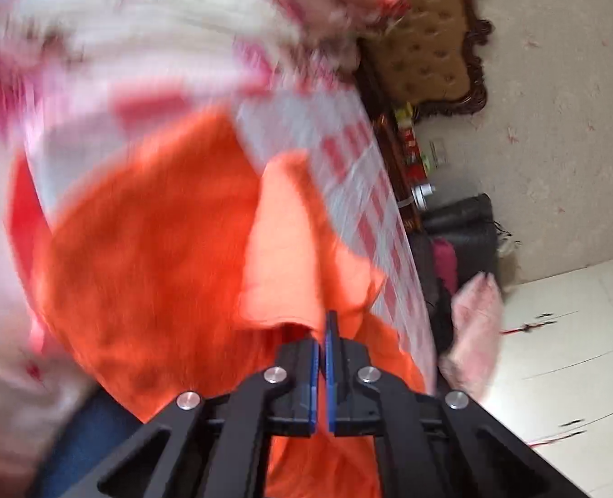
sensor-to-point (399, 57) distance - 111.6 centimeters
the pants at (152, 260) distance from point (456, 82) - 153.9 centimeters
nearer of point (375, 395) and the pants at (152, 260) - Point (375, 395)
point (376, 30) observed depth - 93.0 centimeters
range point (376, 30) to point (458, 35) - 45.8 centimeters
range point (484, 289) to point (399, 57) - 126.8 centimeters
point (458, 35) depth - 94.2 centimeters
